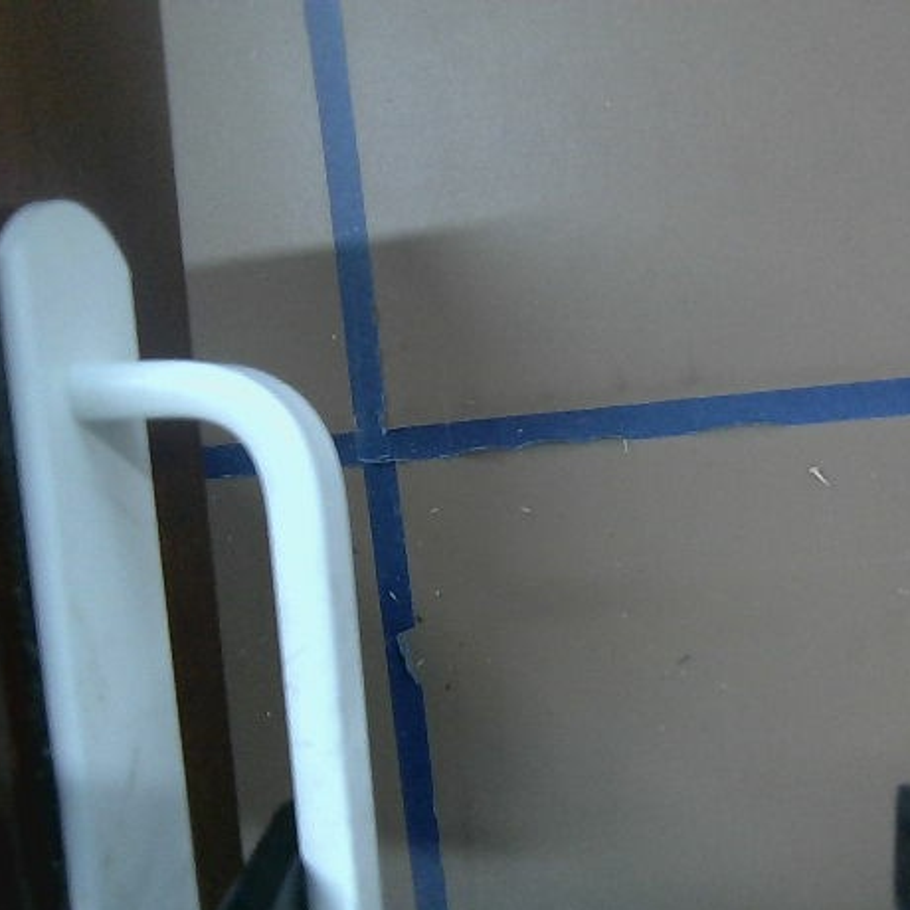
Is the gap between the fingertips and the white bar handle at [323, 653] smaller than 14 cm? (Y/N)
Y
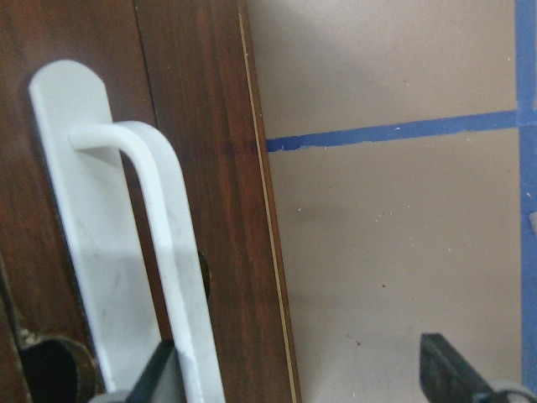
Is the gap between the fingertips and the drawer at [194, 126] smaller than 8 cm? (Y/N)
N
